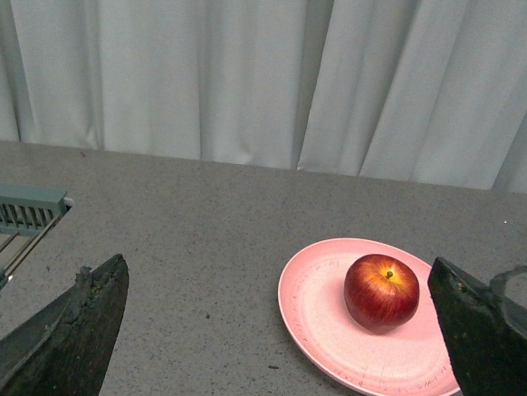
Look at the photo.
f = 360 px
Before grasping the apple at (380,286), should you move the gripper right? Yep.
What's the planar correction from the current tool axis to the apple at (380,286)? It's 13.7cm right and 20.1cm down.
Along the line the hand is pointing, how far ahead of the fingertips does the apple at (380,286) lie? Estimated 20.6cm.
